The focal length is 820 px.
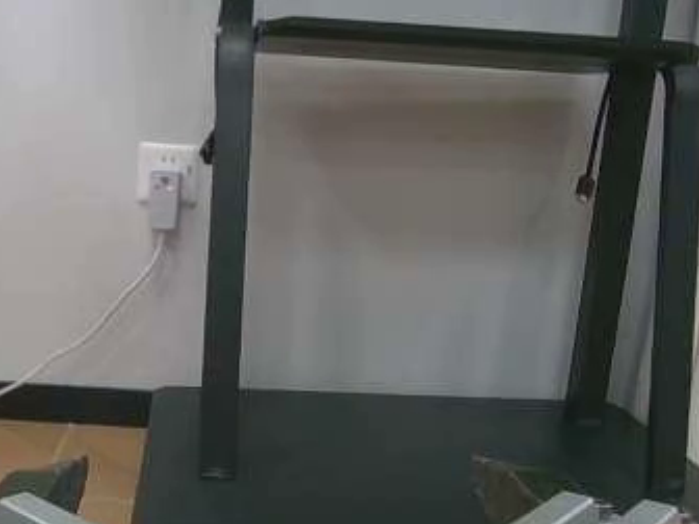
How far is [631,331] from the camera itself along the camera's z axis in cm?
126.3

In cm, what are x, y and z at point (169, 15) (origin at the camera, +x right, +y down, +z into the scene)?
(-25.3, -34.5, 112.9)

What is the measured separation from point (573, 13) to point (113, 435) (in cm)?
90.5

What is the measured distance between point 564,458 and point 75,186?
763mm

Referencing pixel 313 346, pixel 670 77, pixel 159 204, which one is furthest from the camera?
pixel 313 346

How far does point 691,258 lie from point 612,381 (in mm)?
346

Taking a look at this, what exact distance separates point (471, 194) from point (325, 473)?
1.610 ft

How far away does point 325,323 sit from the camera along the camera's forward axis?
48.86 inches

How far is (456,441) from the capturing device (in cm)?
108.3

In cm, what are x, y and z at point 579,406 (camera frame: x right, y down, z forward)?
(32.0, 20.6, 119.8)

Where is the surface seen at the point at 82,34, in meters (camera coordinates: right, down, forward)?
(-0.376, -0.321, 1.117)

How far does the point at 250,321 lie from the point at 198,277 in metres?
0.102

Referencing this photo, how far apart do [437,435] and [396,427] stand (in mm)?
55

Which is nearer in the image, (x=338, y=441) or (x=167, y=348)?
(x=338, y=441)

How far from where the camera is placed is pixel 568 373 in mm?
1308

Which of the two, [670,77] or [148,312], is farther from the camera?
[148,312]

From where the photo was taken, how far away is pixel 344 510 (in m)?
0.871

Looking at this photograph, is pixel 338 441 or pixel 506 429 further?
pixel 506 429

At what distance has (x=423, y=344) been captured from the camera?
1268 mm

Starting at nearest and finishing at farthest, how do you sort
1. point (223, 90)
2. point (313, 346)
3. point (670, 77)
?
1. point (223, 90)
2. point (670, 77)
3. point (313, 346)

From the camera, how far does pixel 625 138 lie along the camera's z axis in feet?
3.688

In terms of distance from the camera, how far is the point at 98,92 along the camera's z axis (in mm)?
1135

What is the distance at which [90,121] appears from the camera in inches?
44.91
